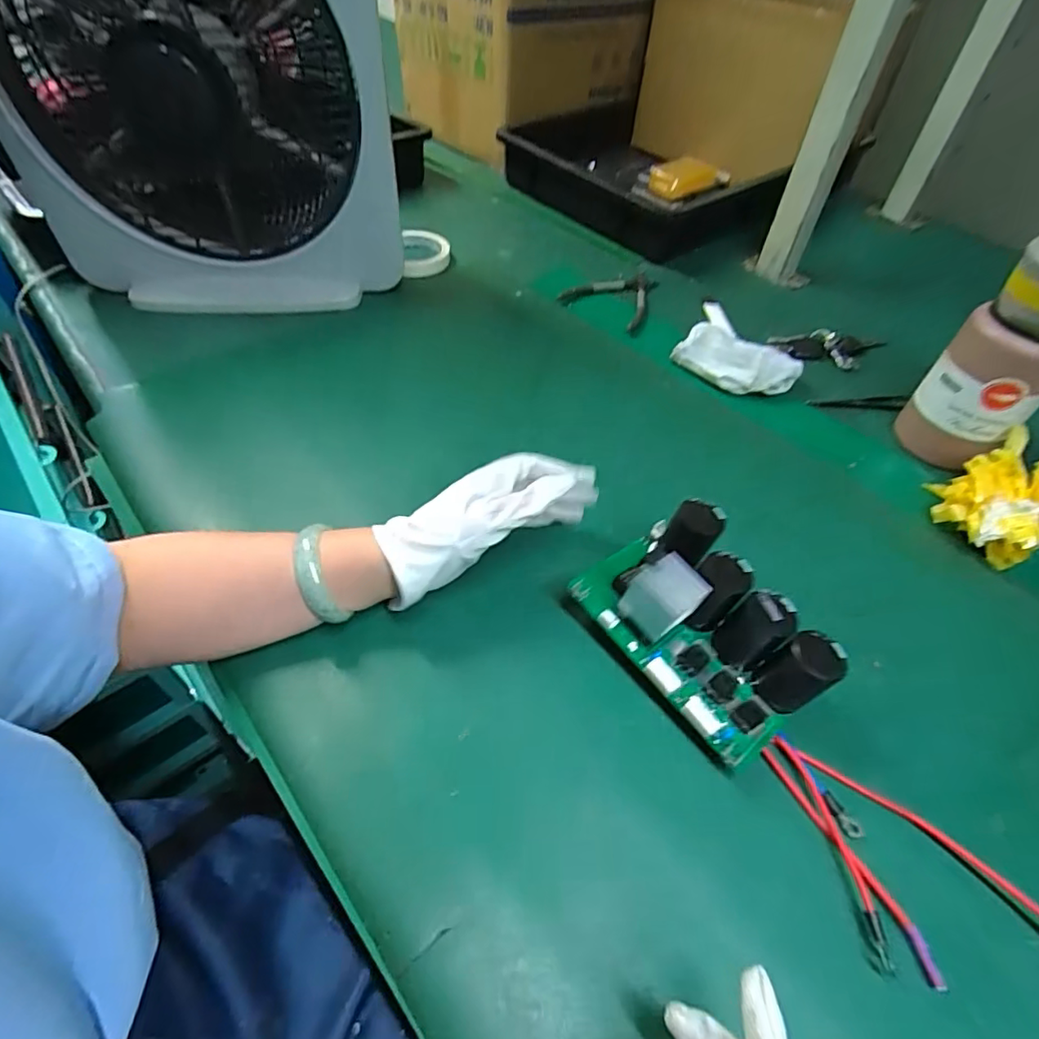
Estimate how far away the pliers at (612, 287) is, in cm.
72.9
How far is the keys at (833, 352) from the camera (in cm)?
67.5
